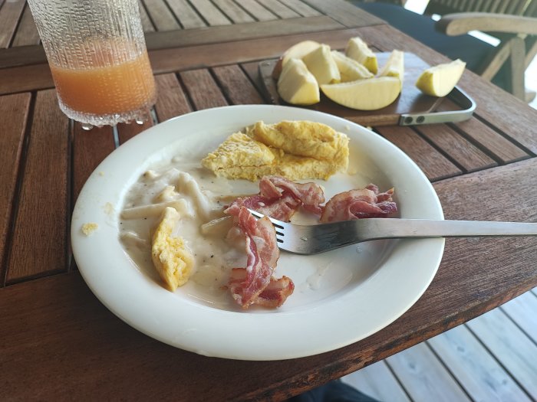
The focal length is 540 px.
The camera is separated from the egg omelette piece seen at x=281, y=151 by 0.450 meters.
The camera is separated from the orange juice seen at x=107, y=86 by 0.460 meters.
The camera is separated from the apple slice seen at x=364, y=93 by 0.508 meters.
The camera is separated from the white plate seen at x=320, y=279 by 0.351 meters.
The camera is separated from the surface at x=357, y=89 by 0.508 meters.
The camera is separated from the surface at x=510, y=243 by 0.380 meters.
